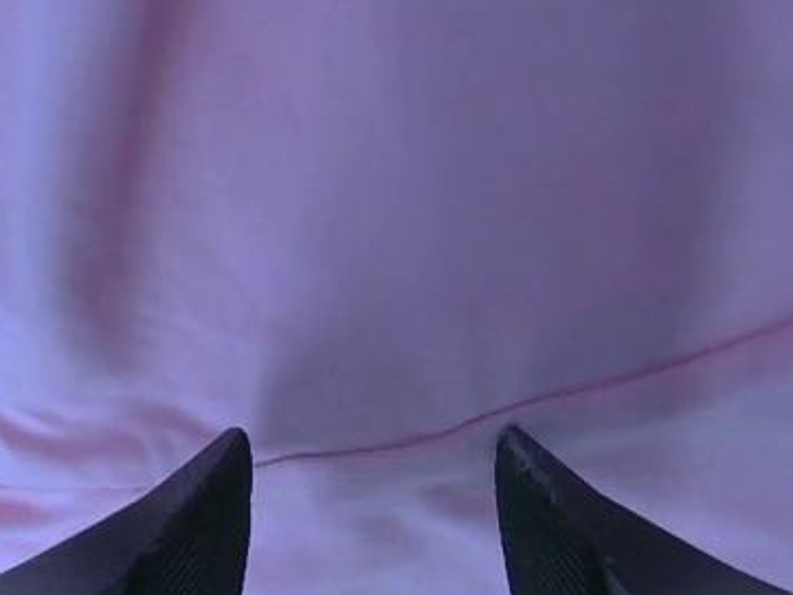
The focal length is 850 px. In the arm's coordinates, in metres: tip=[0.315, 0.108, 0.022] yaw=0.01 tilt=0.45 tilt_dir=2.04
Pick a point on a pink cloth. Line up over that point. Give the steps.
Pink cloth: at (370, 141)
Spot straight below the gripper: (381, 441)
Error right in the image ≈ -0.001 m
Error up in the image ≈ 0.054 m
Image right, in the arm's axes = (cos(yaw), sin(yaw)) = (cos(0.01), sin(0.01)) = (1.000, 0.010)
Image up, in the arm's axes = (-sin(yaw), cos(yaw)) = (-0.010, 1.000)
Move = error right × image right + error up × image up = -0.001 × (1.000, 0.010) + 0.054 × (-0.010, 1.000) = (-0.002, 0.054) m
New position = tip + move = (0.315, 0.108) + (-0.002, 0.054) = (0.313, 0.162) m
Distance to move = √((-0.002)² + 0.054²) = 0.054 m
Lined up before moving (within 0.02 m)? 0.054 ≥ 0.02, so no
